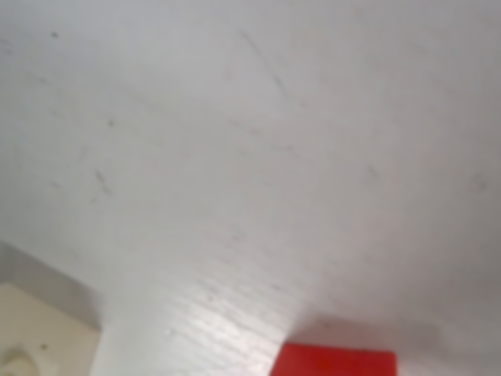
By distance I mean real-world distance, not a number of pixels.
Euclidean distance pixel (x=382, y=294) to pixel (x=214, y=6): 7.4 centimeters
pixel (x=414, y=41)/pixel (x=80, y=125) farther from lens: pixel (x=80, y=125)
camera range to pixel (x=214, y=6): 10.9 centimeters
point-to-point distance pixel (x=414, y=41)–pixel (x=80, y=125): 8.2 centimeters
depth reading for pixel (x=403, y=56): 10.0 centimeters
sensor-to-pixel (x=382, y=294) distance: 11.0 centimeters
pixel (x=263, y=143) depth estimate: 11.1 centimeters
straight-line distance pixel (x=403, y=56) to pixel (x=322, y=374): 6.8 centimeters
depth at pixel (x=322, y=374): 9.5 centimeters
